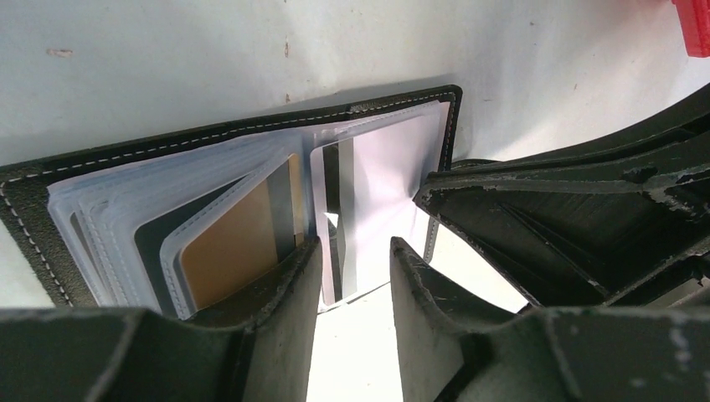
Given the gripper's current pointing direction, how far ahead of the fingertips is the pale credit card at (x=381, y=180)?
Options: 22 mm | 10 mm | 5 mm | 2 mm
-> 22 mm
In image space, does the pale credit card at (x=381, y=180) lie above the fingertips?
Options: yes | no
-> yes
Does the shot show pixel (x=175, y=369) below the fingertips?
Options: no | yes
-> yes
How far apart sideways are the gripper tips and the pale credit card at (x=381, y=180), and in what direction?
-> 12 mm to the right
